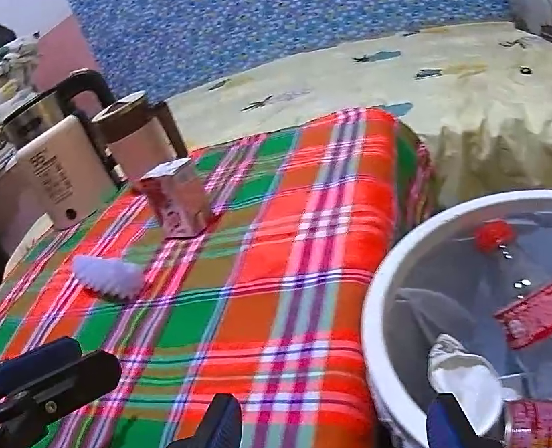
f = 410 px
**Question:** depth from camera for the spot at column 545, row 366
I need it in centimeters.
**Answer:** about 22.7 centimeters

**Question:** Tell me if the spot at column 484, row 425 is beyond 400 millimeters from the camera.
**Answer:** no

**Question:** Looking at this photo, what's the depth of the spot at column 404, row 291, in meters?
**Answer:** about 0.266 meters

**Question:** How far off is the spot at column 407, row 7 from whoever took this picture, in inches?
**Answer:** about 52.7 inches

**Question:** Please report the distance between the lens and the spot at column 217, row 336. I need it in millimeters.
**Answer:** about 275 millimeters

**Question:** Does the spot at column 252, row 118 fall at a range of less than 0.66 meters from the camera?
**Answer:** no

